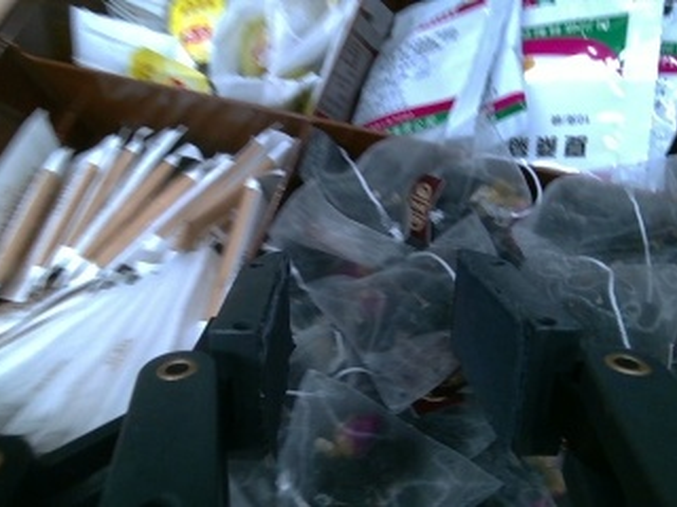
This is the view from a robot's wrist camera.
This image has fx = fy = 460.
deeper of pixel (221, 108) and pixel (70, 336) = Pixel (221, 108).
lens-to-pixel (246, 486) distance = 0.105 meters.
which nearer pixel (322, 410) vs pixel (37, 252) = Pixel (322, 410).
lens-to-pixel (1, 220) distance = 0.163 meters.
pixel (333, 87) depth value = 0.172 meters.
